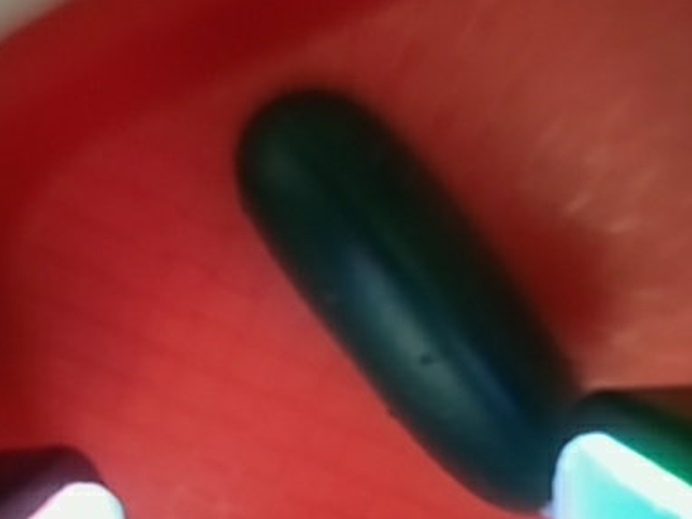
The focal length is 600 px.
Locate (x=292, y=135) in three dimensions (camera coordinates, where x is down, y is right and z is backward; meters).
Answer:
(-0.018, -0.008, -0.086)

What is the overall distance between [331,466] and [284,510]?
13 mm

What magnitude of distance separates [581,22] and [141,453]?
0.350 ft

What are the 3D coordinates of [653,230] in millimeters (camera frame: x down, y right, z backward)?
(-5, 50, -95)

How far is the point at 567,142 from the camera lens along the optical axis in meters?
0.094

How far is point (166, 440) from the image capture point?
0.358 feet

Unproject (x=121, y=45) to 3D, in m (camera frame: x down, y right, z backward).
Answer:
(-0.033, -0.035, -0.091)

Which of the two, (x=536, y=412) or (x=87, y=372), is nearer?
(x=536, y=412)

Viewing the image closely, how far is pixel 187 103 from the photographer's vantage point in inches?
3.82

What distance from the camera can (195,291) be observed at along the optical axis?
10.3 cm

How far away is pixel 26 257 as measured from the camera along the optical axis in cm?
10.4

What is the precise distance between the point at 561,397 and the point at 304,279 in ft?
0.141

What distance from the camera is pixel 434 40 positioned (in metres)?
0.093

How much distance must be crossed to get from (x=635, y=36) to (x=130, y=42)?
0.256 feet

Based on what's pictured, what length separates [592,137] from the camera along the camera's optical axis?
0.094 meters

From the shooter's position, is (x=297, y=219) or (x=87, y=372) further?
(x=87, y=372)

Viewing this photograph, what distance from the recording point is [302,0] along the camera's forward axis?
9.1 centimetres

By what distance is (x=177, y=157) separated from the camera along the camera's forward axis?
99 millimetres

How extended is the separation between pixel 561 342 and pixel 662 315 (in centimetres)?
1.7

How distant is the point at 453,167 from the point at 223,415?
60 millimetres
